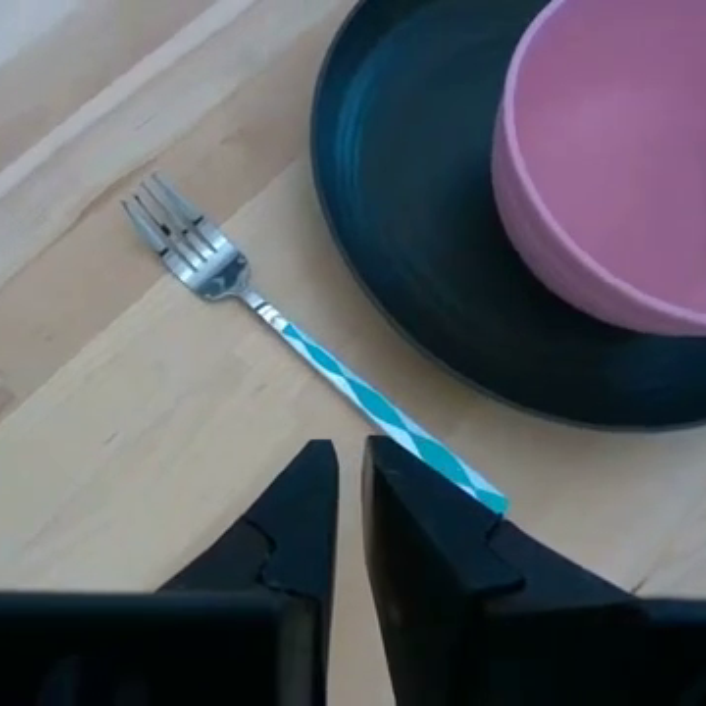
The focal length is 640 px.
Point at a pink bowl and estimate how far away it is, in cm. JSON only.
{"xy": [693, 163], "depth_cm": 28.5}
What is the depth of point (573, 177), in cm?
29.0
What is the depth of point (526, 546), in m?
0.067
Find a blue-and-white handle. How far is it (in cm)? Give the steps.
Position in the image: (357, 391)
Opposite edges: (245, 301), (504, 511)
Apparent size = sqrt((504 - 245)^2 + (511 - 301)^2) = 333 px
Actual size: about 14.4 cm
Depth = focal length * actual size / apparent size = 640 * 14.4 / 333 = 27.7 cm
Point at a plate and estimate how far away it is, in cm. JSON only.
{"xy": [410, 85], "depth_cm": 30.6}
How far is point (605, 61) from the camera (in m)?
0.274
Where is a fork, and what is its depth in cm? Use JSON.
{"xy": [204, 261], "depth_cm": 28.9}
